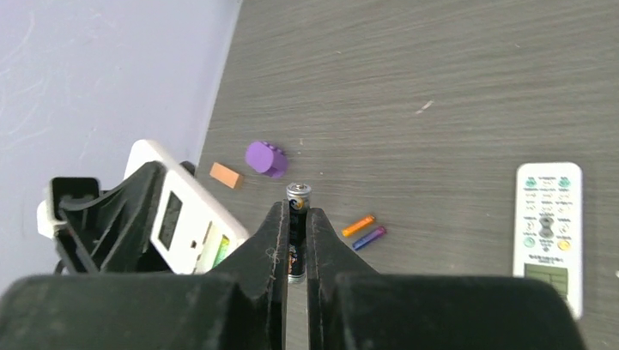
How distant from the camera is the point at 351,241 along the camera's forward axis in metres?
0.45

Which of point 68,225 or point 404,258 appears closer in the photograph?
point 68,225

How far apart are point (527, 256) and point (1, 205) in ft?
2.21

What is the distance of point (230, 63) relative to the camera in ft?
2.39

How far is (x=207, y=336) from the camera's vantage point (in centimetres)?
3.1

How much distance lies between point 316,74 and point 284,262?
0.51 m

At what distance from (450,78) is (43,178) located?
608mm

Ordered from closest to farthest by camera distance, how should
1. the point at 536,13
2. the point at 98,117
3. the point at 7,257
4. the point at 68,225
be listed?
1. the point at 68,225
2. the point at 536,13
3. the point at 7,257
4. the point at 98,117

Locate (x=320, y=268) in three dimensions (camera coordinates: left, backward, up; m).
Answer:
(-0.003, -0.084, -0.021)

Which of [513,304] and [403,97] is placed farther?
[403,97]

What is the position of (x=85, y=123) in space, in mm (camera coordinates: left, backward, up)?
(376, -614, 87)

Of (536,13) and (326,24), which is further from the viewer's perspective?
(326,24)

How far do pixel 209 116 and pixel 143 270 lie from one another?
54.9 cm

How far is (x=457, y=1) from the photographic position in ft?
1.50

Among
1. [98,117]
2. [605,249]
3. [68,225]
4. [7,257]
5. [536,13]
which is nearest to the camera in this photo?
[68,225]

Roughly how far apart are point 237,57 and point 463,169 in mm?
497

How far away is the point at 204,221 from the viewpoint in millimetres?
217

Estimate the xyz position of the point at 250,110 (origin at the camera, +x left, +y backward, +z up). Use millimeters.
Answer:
(104, -648, 113)

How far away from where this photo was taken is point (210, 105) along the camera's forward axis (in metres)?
0.79

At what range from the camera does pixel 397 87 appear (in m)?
0.47

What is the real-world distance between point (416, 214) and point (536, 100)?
0.17 meters

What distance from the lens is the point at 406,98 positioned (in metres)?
0.46

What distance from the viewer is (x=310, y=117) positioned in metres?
0.55
